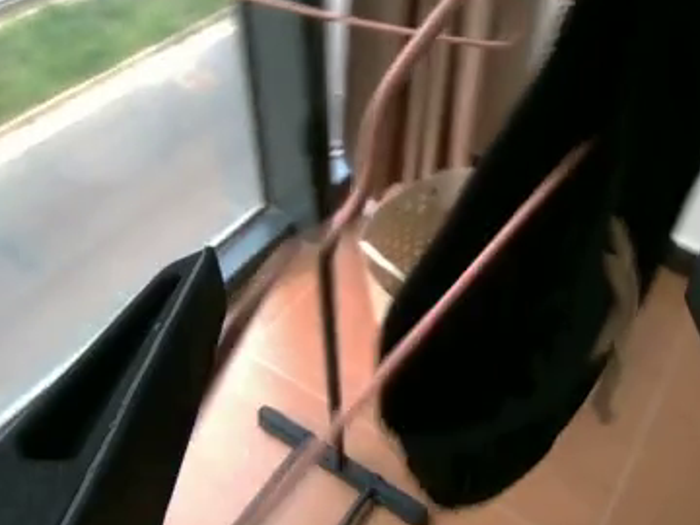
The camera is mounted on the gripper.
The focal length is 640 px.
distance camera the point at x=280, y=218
I'd say 158.6cm.
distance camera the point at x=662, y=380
I'd say 147.9cm.
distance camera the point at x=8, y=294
I'd say 110.8cm.
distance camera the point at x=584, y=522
I'd say 123.5cm.
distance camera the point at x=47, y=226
I'd say 112.6cm.
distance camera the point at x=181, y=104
I'd say 129.5cm.
